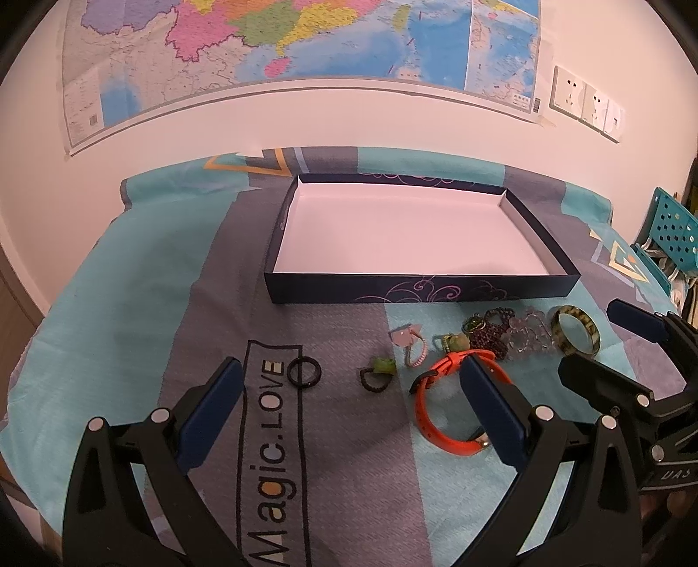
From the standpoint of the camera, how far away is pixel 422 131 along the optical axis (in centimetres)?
35.7

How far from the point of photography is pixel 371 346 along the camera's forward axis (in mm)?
183

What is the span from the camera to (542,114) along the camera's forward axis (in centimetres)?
31.3

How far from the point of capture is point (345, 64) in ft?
0.931

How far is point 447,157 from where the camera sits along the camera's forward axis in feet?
1.232

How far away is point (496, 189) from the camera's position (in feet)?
1.083

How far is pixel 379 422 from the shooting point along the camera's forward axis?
14.3 centimetres

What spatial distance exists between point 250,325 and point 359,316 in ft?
0.271

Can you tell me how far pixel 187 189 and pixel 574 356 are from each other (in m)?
0.503

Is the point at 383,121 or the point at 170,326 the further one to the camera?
the point at 383,121

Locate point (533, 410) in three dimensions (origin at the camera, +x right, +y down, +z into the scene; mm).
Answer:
(56, 40, 62)

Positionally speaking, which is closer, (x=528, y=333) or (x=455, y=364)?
(x=455, y=364)

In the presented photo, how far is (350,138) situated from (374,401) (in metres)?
0.359

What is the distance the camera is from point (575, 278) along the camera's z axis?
198 millimetres

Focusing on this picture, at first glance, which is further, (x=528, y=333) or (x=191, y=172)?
(x=191, y=172)

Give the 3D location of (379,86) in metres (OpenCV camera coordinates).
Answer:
(0.041, -0.280, 0.310)

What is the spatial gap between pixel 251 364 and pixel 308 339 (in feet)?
0.146
